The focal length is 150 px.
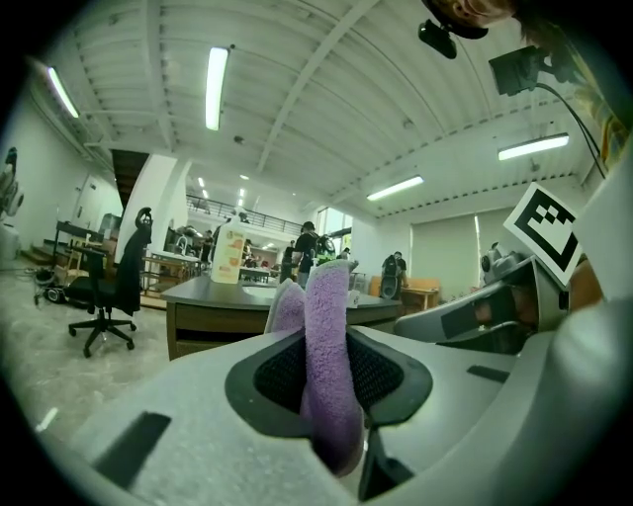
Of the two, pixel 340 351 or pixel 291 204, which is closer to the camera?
pixel 340 351

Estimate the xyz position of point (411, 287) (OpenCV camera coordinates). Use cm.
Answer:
(217.4, 84.7, 328.2)

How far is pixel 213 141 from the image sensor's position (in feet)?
6.58

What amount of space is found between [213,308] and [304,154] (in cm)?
289.3

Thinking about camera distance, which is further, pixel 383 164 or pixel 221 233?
pixel 383 164

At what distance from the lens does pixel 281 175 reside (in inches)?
121.27

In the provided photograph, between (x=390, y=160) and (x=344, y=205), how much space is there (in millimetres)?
1848

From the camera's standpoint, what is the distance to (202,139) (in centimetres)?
191.0

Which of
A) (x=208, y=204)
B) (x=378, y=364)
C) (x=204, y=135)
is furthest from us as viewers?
(x=208, y=204)

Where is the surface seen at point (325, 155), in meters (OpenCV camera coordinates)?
(0.059, -1.736, 2.399)

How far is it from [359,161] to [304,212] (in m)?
3.09

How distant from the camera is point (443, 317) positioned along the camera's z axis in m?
0.09

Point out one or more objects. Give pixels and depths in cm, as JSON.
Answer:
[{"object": "purple cloth", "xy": [325, 366], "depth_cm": 7.6}]

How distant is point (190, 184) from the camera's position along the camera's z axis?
3.40 meters

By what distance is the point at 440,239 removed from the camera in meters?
3.25

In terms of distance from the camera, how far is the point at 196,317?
0.758 ft

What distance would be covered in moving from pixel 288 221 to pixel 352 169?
334.2 cm

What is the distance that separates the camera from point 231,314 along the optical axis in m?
0.27
